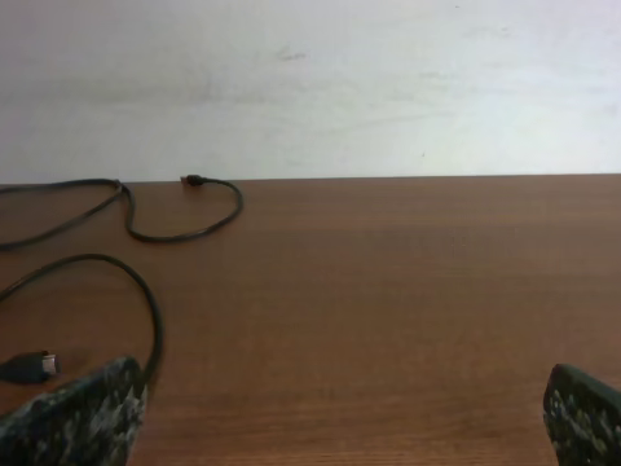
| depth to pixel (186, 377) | 0.316 metres |
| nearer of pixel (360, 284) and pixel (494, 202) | pixel (360, 284) |
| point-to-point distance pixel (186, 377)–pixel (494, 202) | 0.412 metres |
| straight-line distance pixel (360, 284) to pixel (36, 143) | 0.506 metres |
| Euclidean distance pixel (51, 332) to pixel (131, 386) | 0.327 metres |
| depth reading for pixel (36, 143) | 0.616 metres |
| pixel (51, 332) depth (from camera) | 0.367 metres |
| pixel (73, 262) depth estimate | 0.456 metres |
